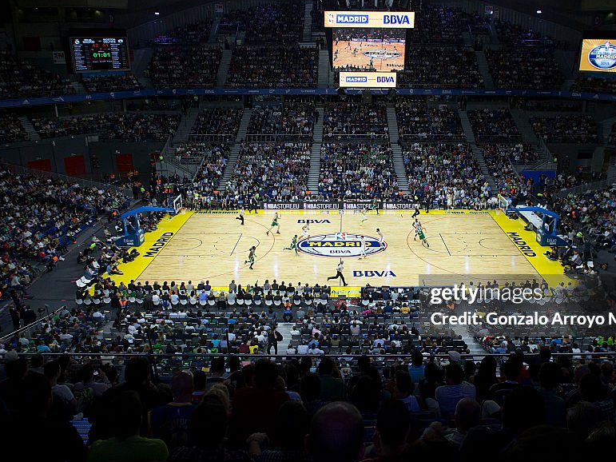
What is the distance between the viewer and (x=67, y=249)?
31642 millimetres

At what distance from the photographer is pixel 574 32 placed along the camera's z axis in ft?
174

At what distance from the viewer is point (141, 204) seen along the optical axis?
41305 mm

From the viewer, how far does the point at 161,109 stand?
5411 centimetres

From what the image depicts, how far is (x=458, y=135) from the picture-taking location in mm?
48588

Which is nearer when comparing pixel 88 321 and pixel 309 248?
pixel 88 321

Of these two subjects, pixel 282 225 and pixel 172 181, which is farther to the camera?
pixel 172 181

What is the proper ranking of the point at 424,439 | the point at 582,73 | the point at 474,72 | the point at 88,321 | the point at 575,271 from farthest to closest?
the point at 474,72, the point at 582,73, the point at 575,271, the point at 88,321, the point at 424,439

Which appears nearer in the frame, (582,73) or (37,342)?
(37,342)

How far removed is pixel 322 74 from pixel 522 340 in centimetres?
4132

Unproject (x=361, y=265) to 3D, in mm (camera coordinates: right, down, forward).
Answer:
(2890, 1867, 29641)

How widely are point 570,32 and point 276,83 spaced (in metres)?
30.0

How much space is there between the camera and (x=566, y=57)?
175 ft

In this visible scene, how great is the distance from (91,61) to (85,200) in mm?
16300

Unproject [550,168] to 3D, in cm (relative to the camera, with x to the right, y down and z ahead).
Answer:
(2012, -519, 4456)

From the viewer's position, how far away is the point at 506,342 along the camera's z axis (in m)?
16.6

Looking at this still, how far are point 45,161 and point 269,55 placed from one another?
2317cm

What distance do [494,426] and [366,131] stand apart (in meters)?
46.0

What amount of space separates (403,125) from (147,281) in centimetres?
3114

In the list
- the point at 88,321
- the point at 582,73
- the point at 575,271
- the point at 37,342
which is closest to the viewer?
the point at 37,342

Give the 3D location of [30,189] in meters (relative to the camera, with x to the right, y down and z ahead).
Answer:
(-18.00, -2.70, 36.91)

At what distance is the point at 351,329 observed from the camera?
18977 mm

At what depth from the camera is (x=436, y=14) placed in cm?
5812
